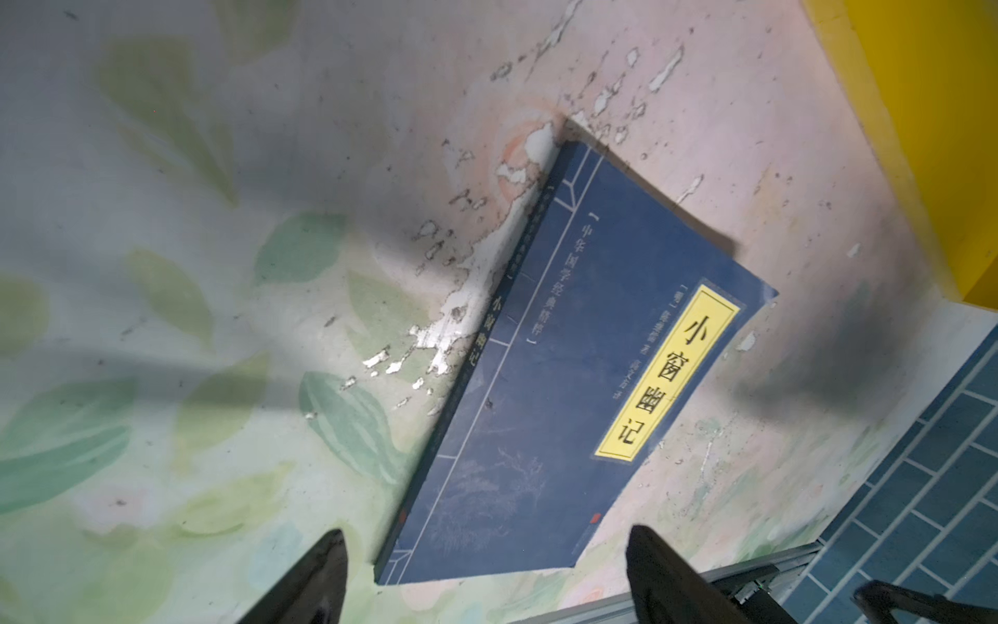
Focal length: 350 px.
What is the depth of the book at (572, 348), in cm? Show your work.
True span ≈ 19.0 cm
Edges: (397, 583), (674, 213)
Apparent span = √((674 - 397)² + (583 - 213)²) = 462 px
Distance = focal length · true span / apparent span = 350 · 19.0 / 462 = 14.4 cm
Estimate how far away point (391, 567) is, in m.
0.156
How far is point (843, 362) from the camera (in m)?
0.304
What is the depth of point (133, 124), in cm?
7.5
